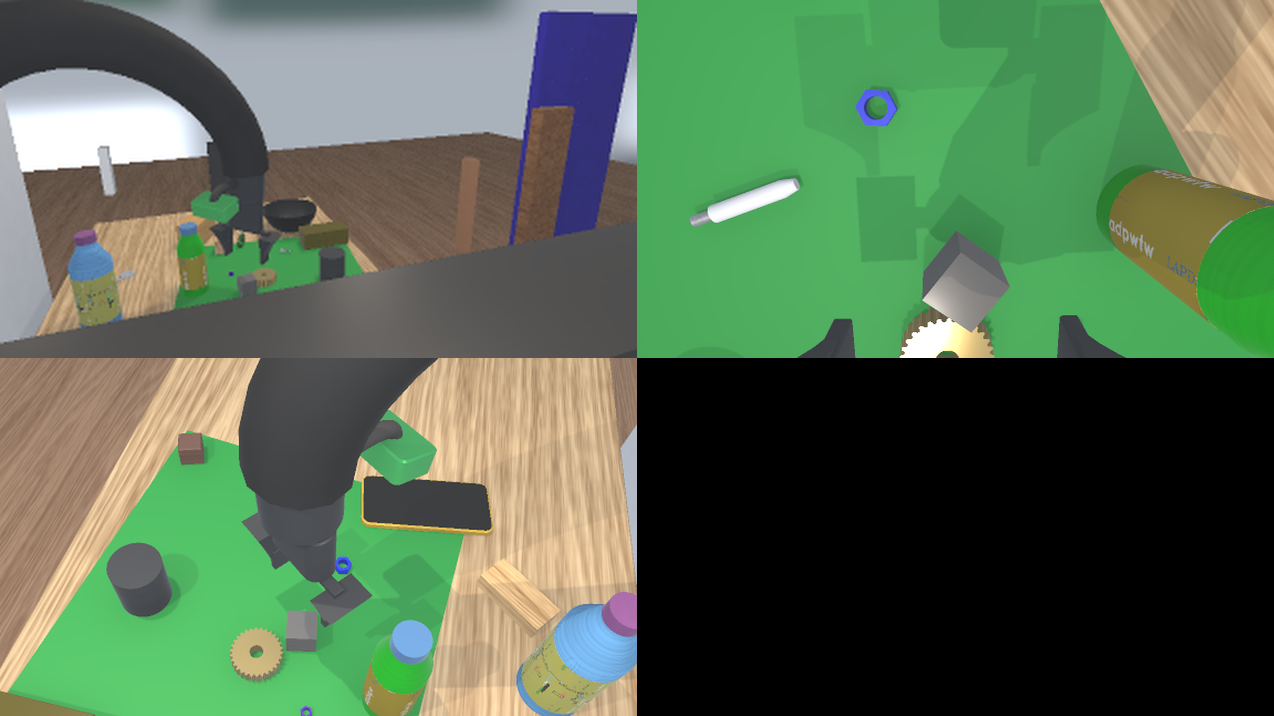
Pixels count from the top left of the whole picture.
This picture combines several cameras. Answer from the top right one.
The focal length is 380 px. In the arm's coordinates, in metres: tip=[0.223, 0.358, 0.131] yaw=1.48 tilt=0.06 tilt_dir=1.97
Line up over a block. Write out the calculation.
Block: at (964, 282)
Spot straight below the gripper: (948, 276)
Gap right in the picture ≈ 0.006 m
Gap up in the picture ≈ -0.002 m
Picture right, in the arm's axes = (cos(yaw), sin(yaw)) = (cos(1.48), sin(1.48)) = (0.091, 0.996)
Picture up, in the arm's axes = (-sin(yaw), cos(yaw)) = (-0.996, 0.091)
Move = gap right × picture right + gap up × picture up = 0.006 × (0.091, 0.996) + (-0.002) × (-0.996, 0.091) = (0.003, 0.006) m
Goal = tip + move = (0.223, 0.358) + (0.003, 0.006) = (0.226, 0.364) m
Length of the move = √(0.003² + 0.006²) = 0.007 m
Lined up already (within 0.02 m)? 0.007 < 0.02, so yes
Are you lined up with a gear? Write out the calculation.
Gear: at (942, 337)
Spot straight below the gripper: (948, 276)
Gap right in the picture ≈ -0.003 m
Gap up in the picture ≈ -0.041 m
Picture right, in the arm's axes = (cos(yaw), sin(yaw)) = (cos(1.48), sin(1.48)) = (0.091, 0.996)
Picture up, in the arm's axes = (-sin(yaw), cos(yaw)) = (-0.996, 0.091)
Move = gap right × picture right + gap up × picture up = -0.003 × (0.091, 0.996) + (-0.041) × (-0.996, 0.091) = (0.041, -0.007) m
Goal = tip + move = (0.223, 0.358) + (0.041, -0.007) = (0.264, 0.351) m
Length of the move = √(0.041² + (-0.007)²) = 0.042 m
Lined up (within 0.02 m)? 0.042 ≥ 0.02, so no
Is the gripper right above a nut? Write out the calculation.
Nut: at (864, 111)
Spot straight below the gripper: (948, 276)
Gap right in the picture ≈ -0.037 m
Gap up in the picture ≈ 0.072 m
Picture right, in the arm's axes = (cos(yaw), sin(yaw)) = (cos(1.48), sin(1.48)) = (0.091, 0.996)
Picture up, in the arm's axes = (-sin(yaw), cos(yaw)) = (-0.996, 0.091)
Move = gap right × picture right + gap up × picture up = -0.037 × (0.091, 0.996) + 0.072 × (-0.996, 0.091) = (-0.075, -0.030) m
Goal = tip + move = (0.223, 0.358) + (-0.075, -0.030) = (0.148, 0.328) m
Length of the move = √((-0.075)² + (-0.030)²) = 0.081 m
Lined up (within 0.02 m)? 0.081 ≥ 0.02, so no
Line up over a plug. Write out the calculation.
Plug: at (746, 202)
Spot straight below the gripper: (948, 276)
Gap right in the picture ≈ -0.093 m
Gap up in the picture ≈ 0.031 m
Picture right, in the arm's axes = (cos(yaw), sin(yaw)) = (cos(1.48), sin(1.48)) = (0.091, 0.996)
Picture up, in the arm's axes = (-sin(yaw), cos(yaw)) = (-0.996, 0.091)
Move = gap right × picture right + gap up × picture up = -0.093 × (0.091, 0.996) + 0.031 × (-0.996, 0.091) = (-0.039, -0.090) m
Goal = tip + move = (0.223, 0.358) + (-0.039, -0.090) = (0.184, 0.268) m
Length of the move = √((-0.039)² + (-0.090)²) = 0.098 m
Lined up already (within 0.02 m)? 0.098 ≥ 0.02, so no
